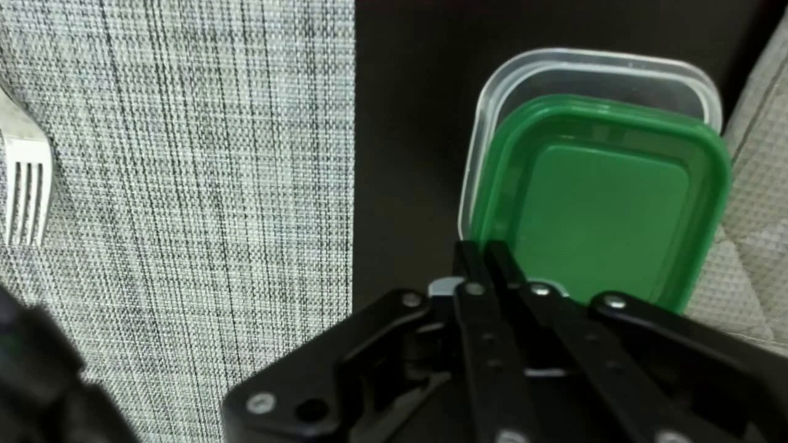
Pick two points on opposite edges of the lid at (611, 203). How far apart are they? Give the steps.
Actual size ~ 8.7 cm
Edge pixels: (481, 175), (715, 226)
Size in the image = sqrt((715 - 481)**2 + (226 - 175)**2) = 239 px
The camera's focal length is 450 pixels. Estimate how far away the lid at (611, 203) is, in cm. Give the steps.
Distance from the camera = focal length * actual size / size in the image = 450 * 8.7 / 239 = 16.4 cm
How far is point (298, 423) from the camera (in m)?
0.09
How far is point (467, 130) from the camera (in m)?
0.20
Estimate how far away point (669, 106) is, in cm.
16.1
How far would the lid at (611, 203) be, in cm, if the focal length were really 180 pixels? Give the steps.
Distance from the camera = focal length * actual size / size in the image = 180 * 8.7 / 239 = 6.6 cm
